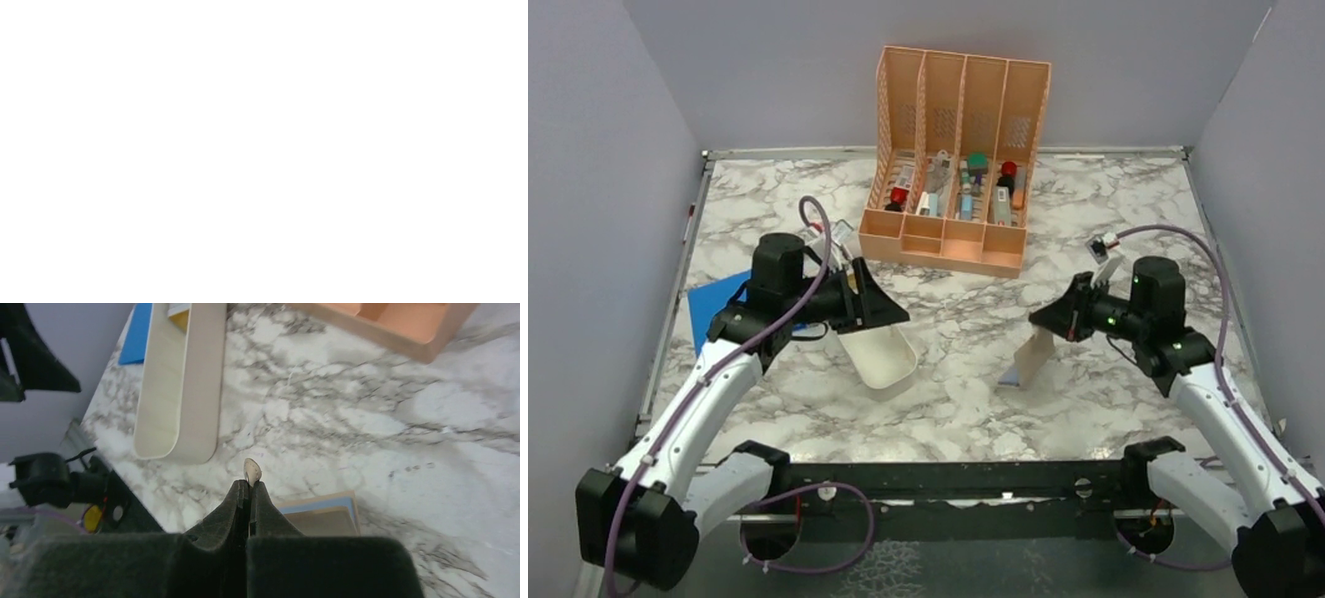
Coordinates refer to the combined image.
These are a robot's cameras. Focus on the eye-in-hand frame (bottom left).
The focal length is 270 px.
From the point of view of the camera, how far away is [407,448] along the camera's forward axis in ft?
0.880

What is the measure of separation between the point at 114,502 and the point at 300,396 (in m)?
0.424

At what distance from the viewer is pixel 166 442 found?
439 mm

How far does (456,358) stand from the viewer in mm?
259

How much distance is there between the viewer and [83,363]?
2.204ft

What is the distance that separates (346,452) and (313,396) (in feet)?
0.284

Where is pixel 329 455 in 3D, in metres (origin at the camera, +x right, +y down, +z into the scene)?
(0.080, 0.003, 0.311)

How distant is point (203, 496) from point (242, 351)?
9.27 inches

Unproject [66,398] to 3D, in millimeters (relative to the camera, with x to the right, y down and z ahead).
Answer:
(-508, -139, 683)

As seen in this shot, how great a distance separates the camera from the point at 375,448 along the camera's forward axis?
0.937 ft

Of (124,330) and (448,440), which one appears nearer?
(448,440)

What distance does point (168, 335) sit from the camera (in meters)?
0.462

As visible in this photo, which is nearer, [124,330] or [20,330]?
[20,330]

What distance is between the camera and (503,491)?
0.730 feet

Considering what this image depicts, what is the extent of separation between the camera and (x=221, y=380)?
0.433m

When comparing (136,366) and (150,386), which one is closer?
(150,386)

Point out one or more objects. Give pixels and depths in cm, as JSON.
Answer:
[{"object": "gold-yellow credit card", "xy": [179, 319], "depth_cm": 45.3}]

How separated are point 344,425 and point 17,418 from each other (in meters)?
0.758
